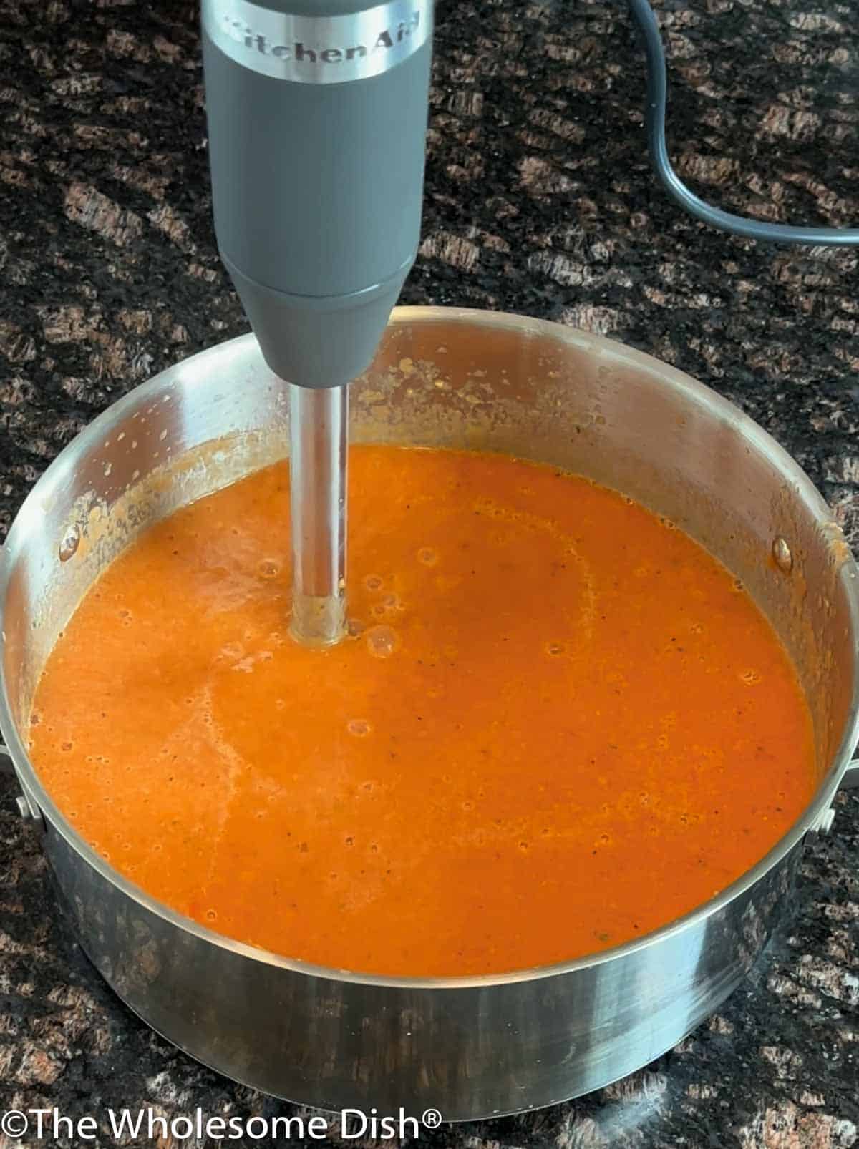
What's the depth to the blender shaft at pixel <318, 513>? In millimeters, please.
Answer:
approximately 926mm
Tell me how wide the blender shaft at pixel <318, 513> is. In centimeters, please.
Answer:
approximately 2.0cm
